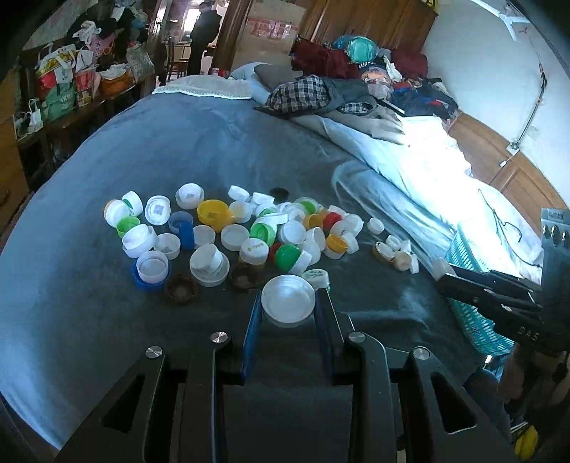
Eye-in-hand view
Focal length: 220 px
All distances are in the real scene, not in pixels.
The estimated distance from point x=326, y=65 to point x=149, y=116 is 139.4 cm.
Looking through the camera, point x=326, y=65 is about 119.2 cm away.
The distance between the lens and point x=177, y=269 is 20.2 cm.
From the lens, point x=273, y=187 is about 36.4 cm away.
